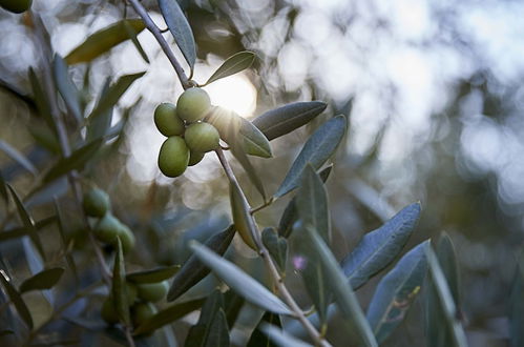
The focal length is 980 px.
[request] For my lab report, what is the width of the cluster of olive at (x=185, y=131), in centimeters? A rough figure will do.
[reply] 3 centimeters.
[request] Length of the narrow green leaf at (x=239, y=281) (longest side), in centimeters? A rough figure will do.
[reply] 5 centimeters.
[request] Could you estimate how far the narrow green leaf at (x=239, y=281) is from the camera, in centimeters? A rough figure will do.
[reply] 42 centimeters.
